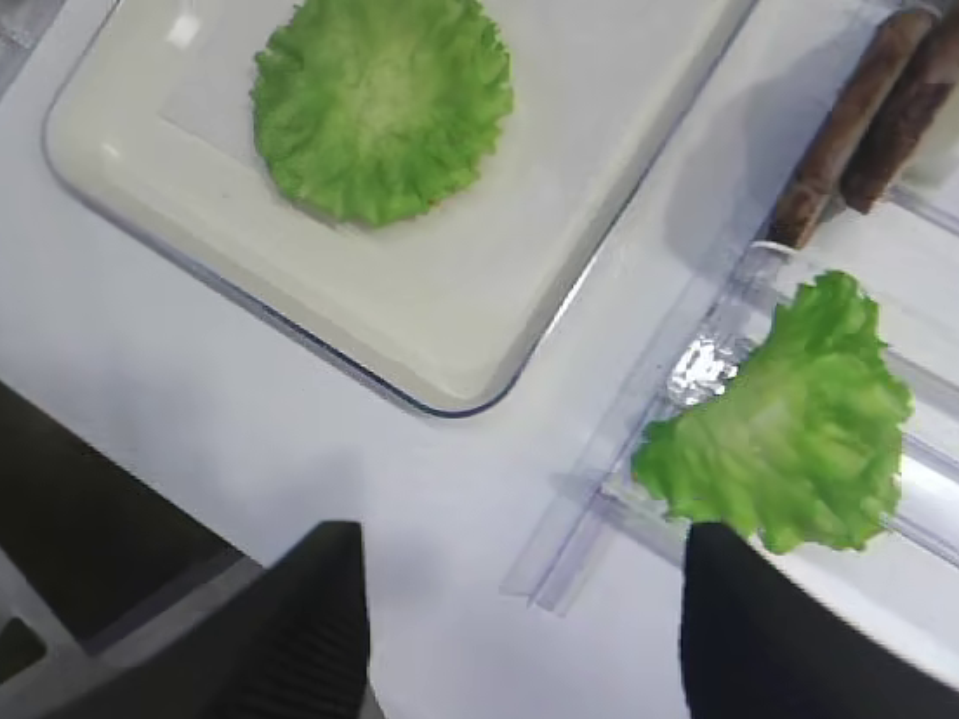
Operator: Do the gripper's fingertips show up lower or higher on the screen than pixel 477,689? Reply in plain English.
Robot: In the 2D image, the gripper's fingertips appear higher than pixel 477,689.
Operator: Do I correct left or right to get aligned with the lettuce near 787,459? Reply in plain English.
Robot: To grasp the lettuce near 787,459, the jaws have to slide right.
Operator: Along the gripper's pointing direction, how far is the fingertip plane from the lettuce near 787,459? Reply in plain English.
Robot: Along the tool axis, the lettuce near 787,459 sits beyond the tool tip by 15.3 cm.
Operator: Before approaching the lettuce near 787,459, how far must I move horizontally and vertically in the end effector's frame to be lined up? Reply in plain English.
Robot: In the gripper frame, pointing the fingers straight at the lettuce near 787,459 calls for a shift of 8.8 cm right and 5.9 cm down.
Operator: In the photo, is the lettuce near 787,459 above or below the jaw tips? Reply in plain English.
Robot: In the photo, the lettuce near 787,459 is above the jaw tips.
